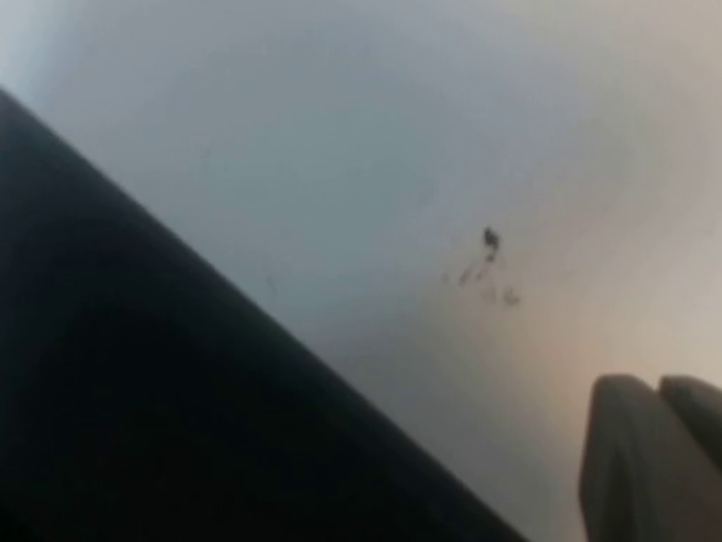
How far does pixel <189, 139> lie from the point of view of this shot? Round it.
around 21 cm

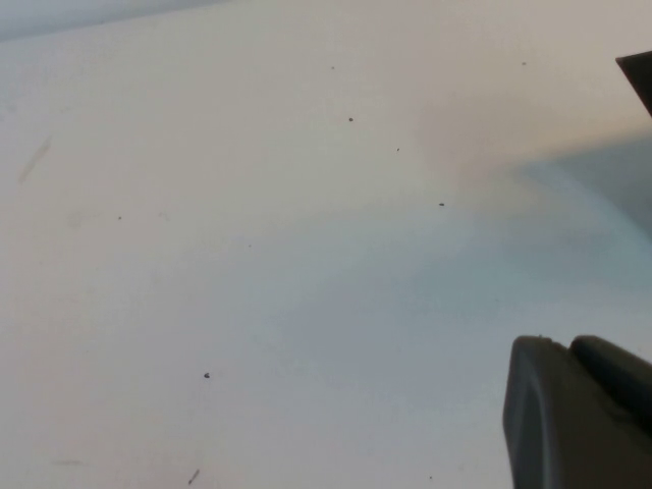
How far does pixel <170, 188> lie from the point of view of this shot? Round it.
around 42 cm

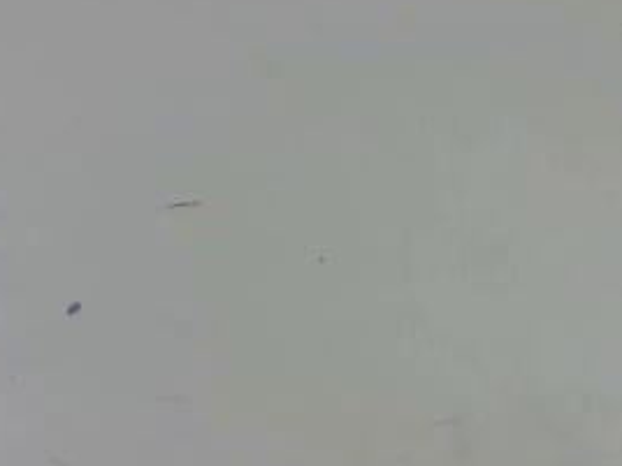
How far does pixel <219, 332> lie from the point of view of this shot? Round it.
around 37 cm

